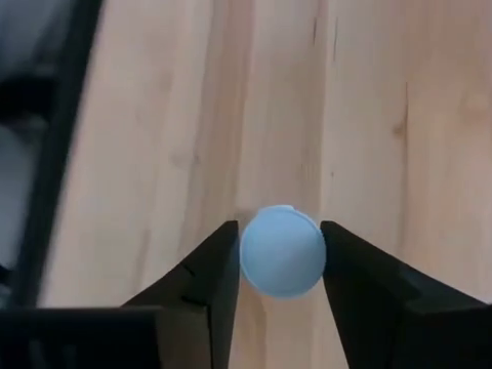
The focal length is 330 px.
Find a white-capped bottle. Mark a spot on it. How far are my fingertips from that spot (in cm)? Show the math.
Where the fingertips would meet: pixel (290, 242), depth ≈ 10.9 cm
White-capped bottle: pixel (282, 254), depth ≈ 9.5 cm
Ahead = object depth − fingertip depth = 9.5 − 10.9 = -1.4 cm
Right of the fingertips ≈ -0.4 cm
Down from the fingertips ≈ 0.1 cm
Straight-line distance = √(ahead² + right² + down²) = √((-1.4)² + (-0.4)² + 0.1²) = 1.5 cm
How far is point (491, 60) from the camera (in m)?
0.19
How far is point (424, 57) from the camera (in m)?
0.19
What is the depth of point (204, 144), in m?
0.19
